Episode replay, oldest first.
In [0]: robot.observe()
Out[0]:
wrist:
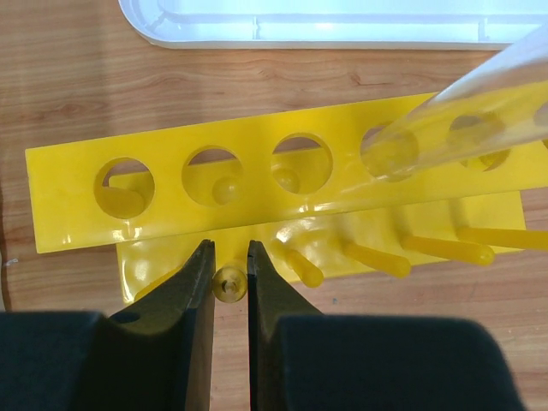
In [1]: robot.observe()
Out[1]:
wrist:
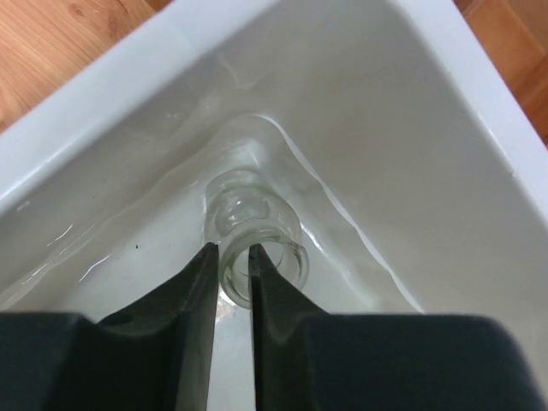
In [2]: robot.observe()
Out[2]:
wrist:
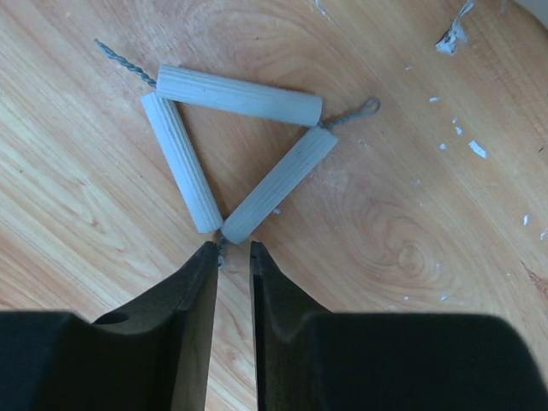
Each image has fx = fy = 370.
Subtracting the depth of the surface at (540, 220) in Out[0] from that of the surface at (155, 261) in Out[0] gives -5 cm.
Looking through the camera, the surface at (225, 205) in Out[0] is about 13 cm away.
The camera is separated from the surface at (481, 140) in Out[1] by 9 cm.
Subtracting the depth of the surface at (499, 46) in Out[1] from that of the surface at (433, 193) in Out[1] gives -13 cm.
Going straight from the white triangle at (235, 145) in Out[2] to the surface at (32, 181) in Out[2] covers 8 cm.
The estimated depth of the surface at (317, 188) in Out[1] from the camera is 19 cm.
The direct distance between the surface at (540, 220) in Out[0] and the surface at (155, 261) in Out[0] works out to 22 cm.
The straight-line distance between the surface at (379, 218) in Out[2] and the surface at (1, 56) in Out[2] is 15 cm.
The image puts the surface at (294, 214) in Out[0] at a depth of 13 cm.
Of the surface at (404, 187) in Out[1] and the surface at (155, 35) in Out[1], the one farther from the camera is the surface at (404, 187) in Out[1].
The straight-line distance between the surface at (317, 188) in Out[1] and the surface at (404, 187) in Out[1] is 7 cm.
